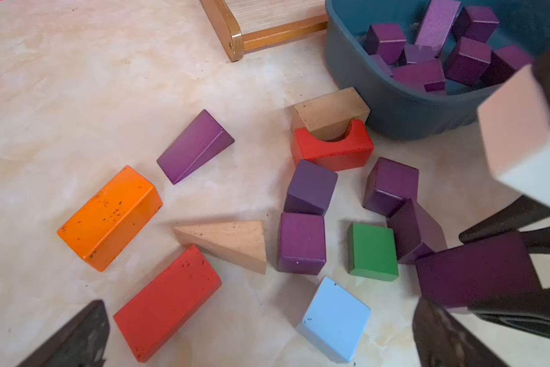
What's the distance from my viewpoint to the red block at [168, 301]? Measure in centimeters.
18.4
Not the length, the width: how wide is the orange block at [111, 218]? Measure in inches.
1.5
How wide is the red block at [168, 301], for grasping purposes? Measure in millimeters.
31
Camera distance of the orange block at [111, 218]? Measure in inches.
7.8
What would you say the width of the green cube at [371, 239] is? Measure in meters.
0.031
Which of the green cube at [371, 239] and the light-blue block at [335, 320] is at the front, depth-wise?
light-blue block
